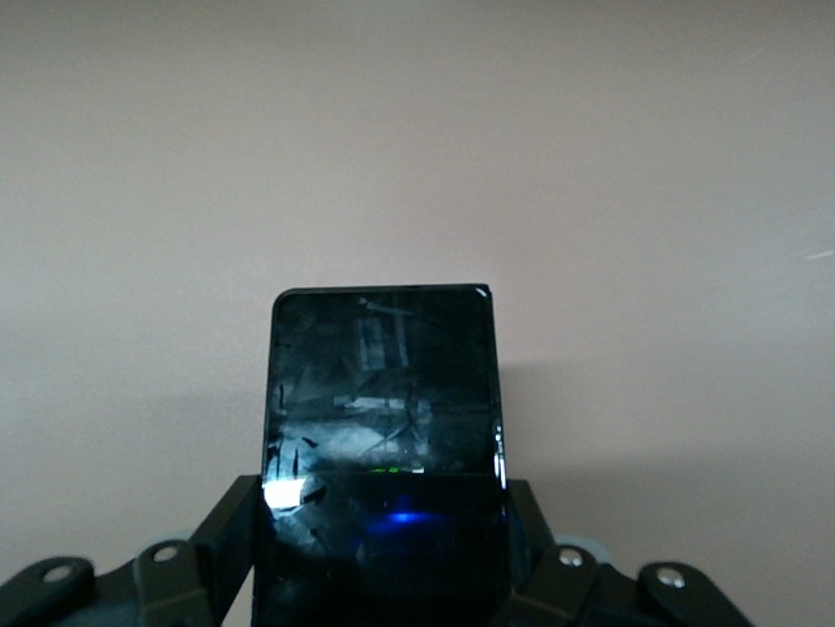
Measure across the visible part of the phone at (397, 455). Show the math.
True span: about 7.3 cm
Opposite edges: (262, 455), (502, 455)
Apparent span = 502 - 262 = 240 px
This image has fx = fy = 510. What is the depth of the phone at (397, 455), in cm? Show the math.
Depth = focal length * true span / apparent span = 510 * 7.3 / 240 = 15.5 cm
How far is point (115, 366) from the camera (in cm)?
30.8
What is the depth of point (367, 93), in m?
0.330
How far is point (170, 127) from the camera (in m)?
0.332
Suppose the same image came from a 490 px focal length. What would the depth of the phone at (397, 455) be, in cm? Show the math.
Depth = focal length * true span / apparent span = 490 * 7.3 / 240 = 14.9 cm
